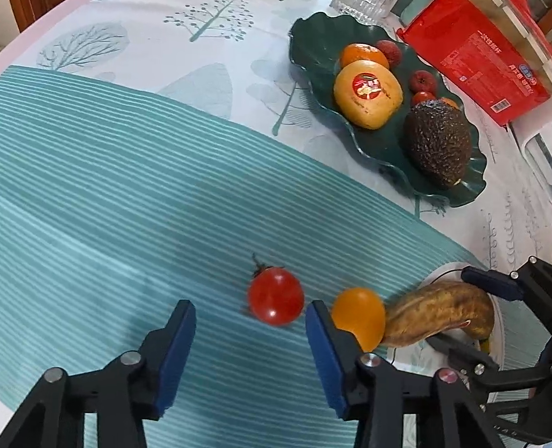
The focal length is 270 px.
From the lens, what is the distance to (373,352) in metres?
0.149

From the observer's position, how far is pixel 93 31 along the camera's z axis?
170mm

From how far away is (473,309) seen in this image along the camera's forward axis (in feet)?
0.489

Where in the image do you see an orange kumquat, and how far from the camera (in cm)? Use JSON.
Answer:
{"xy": [359, 317], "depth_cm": 12.7}

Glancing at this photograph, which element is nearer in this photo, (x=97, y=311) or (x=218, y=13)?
(x=97, y=311)

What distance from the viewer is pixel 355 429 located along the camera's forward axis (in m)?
0.131

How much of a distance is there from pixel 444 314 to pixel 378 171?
115mm

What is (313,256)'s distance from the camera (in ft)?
0.521

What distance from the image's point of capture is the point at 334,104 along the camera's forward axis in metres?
0.185

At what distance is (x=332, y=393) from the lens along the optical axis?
0.241 ft

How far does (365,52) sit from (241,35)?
0.114 metres

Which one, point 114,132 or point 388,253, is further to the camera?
point 388,253

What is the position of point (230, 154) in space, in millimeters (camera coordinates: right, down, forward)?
(-28, -43, 163)

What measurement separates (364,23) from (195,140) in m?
0.332

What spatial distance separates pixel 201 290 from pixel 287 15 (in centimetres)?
31.0

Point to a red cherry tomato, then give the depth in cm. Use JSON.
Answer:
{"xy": [275, 296], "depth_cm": 12.2}

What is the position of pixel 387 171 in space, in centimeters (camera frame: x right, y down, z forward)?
(9.0, -4.3, 20.4)

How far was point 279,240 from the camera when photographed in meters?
0.155

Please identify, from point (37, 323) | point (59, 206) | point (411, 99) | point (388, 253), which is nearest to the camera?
point (37, 323)
